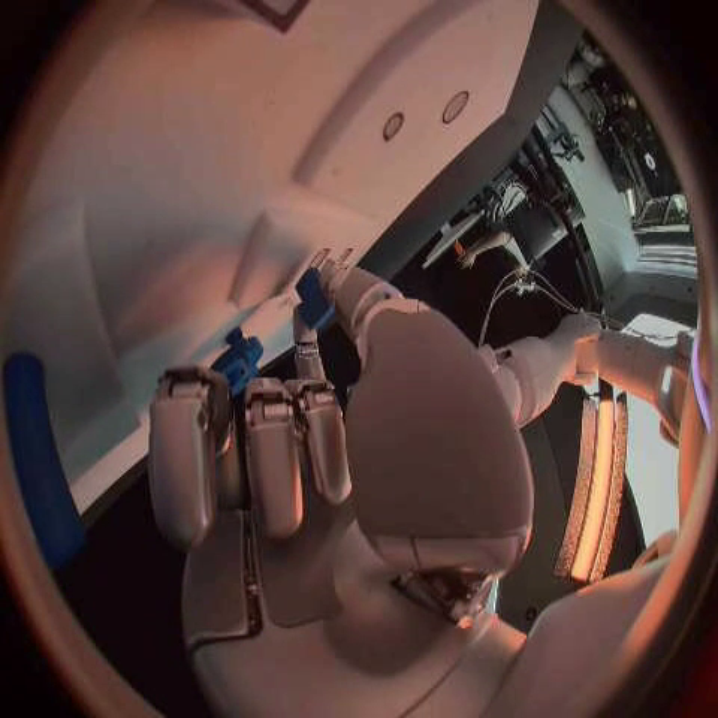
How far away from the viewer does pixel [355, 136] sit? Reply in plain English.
Around 6.1 centimeters.

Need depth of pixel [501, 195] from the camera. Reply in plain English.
Maybe 86.5 centimeters.

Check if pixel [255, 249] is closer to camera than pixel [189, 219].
no

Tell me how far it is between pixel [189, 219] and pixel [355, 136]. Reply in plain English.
About 6.6 centimeters, straight-line.

